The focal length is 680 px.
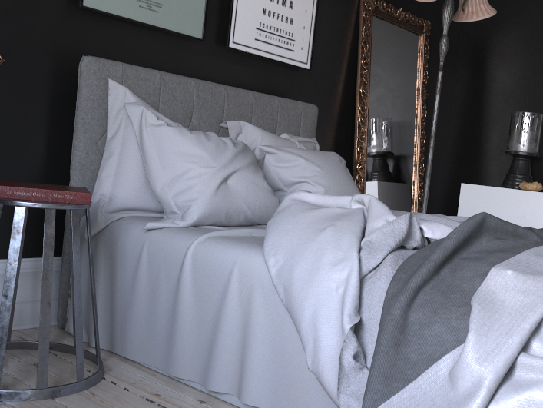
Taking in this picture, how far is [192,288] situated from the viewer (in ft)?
8.71

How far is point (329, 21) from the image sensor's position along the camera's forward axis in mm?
4690

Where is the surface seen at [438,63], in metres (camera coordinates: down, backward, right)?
(-1.23, -5.91, 1.47)

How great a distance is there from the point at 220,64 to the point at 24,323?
1.78 meters

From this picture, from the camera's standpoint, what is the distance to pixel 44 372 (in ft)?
7.90

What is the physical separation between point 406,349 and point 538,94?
4408 millimetres

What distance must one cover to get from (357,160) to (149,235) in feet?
7.87

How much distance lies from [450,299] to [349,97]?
3.27m

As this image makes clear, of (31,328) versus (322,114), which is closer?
(31,328)

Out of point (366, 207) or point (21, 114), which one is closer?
point (366, 207)

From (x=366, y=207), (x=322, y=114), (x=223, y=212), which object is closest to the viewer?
(x=366, y=207)

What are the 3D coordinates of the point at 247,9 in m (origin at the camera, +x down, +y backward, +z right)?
(-1.15, -4.02, -0.14)

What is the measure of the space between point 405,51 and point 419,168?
958 mm

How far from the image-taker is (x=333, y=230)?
2369mm

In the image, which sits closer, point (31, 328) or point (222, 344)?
point (222, 344)

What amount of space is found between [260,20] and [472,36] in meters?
2.67

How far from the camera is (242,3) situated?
3987 mm

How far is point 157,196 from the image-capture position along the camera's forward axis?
10.0 feet

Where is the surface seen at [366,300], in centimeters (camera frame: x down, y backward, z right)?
(29, -206, 29)

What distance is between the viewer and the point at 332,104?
4.84m

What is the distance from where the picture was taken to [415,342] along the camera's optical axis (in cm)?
183

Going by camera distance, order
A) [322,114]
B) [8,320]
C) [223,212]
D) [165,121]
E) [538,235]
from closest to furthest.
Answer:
[538,235]
[8,320]
[223,212]
[165,121]
[322,114]

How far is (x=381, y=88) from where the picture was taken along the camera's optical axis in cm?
514
